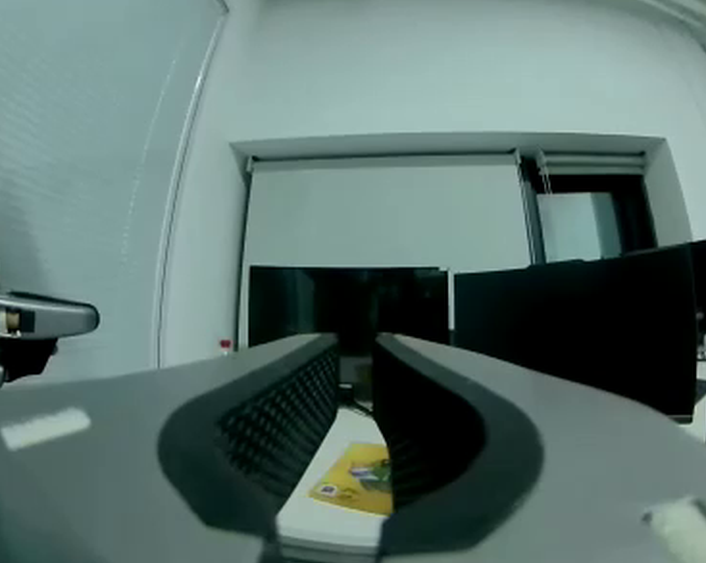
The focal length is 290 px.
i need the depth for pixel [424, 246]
Approximately 1.182 metres.
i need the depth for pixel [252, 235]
Approximately 1.257 metres.
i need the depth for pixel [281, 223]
Approximately 1.245 metres.
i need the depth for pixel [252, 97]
Approximately 1.129 metres.
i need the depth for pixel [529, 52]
Approximately 0.996 metres.
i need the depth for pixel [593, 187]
Approximately 1.300 metres.
